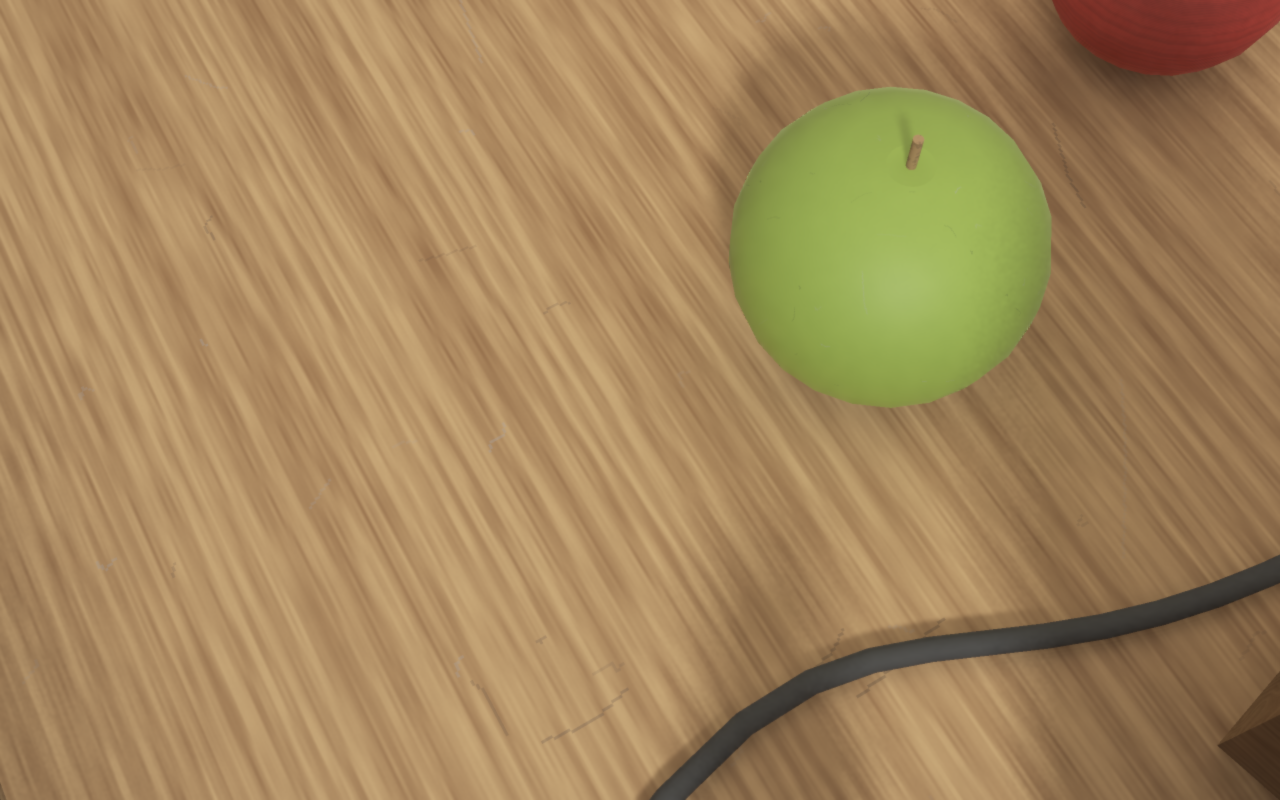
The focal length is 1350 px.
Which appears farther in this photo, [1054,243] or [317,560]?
[1054,243]

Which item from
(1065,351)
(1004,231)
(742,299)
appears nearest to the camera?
(1004,231)

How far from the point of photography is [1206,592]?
0.335 meters

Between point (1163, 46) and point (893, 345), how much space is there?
135 mm

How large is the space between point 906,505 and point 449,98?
18.3 centimetres

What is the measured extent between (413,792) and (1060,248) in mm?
229

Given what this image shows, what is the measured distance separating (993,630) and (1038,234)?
9.7cm

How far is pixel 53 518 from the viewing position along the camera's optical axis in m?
0.356

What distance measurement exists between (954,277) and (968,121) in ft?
0.135

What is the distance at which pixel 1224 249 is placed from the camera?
38.3 cm

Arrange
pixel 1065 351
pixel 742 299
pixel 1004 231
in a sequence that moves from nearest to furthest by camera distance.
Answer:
pixel 1004 231, pixel 742 299, pixel 1065 351

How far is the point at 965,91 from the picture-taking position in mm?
407

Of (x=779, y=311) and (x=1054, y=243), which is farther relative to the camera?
(x=1054, y=243)

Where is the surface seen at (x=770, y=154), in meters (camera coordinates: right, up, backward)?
(0.032, 0.060, -0.330)

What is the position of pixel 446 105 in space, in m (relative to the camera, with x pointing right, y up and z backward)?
(-0.059, 0.089, -0.409)

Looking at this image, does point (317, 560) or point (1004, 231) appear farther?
point (317, 560)

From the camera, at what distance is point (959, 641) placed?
0.331m

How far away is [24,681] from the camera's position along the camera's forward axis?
338 millimetres

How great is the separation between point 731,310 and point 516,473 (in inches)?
2.99

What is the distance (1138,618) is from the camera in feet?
1.092

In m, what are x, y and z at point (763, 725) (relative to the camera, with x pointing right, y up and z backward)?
(0.030, -0.079, -0.326)

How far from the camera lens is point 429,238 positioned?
38.9 cm

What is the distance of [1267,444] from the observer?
0.358 m
